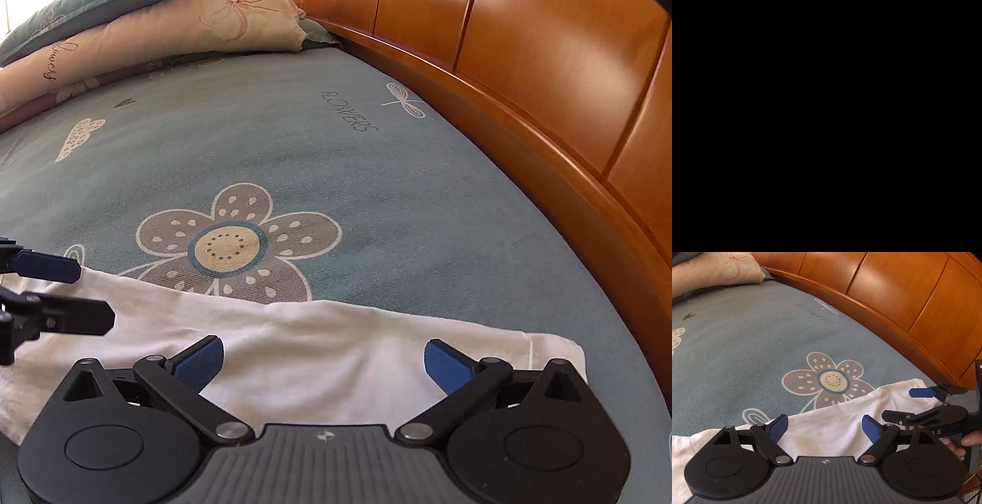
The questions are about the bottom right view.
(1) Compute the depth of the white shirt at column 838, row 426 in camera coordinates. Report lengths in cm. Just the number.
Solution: 18.7
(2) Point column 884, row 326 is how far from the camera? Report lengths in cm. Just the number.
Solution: 43.0
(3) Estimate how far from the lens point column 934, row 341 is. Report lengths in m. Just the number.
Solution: 0.360
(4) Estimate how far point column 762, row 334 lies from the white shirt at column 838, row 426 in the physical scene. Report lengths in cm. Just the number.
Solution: 22.4
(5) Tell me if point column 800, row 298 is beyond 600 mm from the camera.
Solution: no
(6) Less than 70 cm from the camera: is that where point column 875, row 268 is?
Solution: yes
